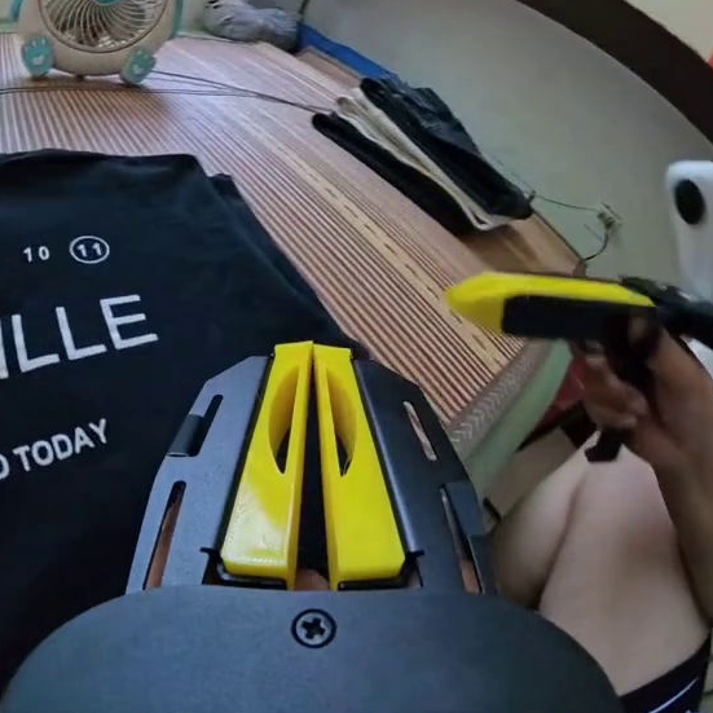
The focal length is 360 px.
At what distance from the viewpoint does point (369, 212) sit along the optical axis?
0.563 meters

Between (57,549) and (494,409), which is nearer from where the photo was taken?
(57,549)

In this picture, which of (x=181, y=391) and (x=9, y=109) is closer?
(x=181, y=391)

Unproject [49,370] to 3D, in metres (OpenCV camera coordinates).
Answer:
(-0.199, 0.010, 0.185)

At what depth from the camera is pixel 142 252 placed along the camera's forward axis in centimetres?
27.7

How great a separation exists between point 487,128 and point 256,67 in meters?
1.037

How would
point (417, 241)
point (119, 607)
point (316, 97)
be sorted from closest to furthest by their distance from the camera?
point (119, 607) < point (417, 241) < point (316, 97)

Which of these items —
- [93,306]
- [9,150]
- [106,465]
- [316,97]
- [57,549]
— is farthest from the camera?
[316,97]

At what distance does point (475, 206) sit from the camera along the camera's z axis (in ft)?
2.136

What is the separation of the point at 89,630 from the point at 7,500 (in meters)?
0.183

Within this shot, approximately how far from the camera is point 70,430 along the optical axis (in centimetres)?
17.7

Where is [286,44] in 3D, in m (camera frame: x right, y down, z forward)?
(-0.283, -1.520, 1.379)

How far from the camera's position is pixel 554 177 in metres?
1.381

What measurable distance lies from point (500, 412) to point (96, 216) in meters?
0.478

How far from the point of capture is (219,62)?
856 millimetres

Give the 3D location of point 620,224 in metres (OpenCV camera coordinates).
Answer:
(1.145, -0.543, 1.301)

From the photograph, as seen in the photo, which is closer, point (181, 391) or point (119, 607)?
point (119, 607)

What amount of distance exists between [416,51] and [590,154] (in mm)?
945

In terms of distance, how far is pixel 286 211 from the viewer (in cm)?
45.6

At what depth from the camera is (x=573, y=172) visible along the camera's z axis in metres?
1.328

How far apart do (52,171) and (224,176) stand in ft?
0.668

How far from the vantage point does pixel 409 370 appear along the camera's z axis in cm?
38.7
